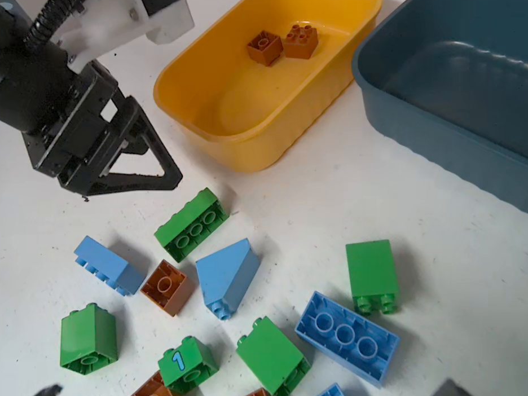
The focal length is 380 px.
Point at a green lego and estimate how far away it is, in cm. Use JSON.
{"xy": [270, 353], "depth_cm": 25.9}
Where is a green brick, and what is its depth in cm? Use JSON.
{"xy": [202, 214], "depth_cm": 35.2}
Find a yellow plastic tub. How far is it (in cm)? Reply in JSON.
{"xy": [243, 108], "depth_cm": 44.4}
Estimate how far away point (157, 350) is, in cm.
31.8
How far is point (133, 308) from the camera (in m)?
0.35
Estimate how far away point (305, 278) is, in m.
0.32
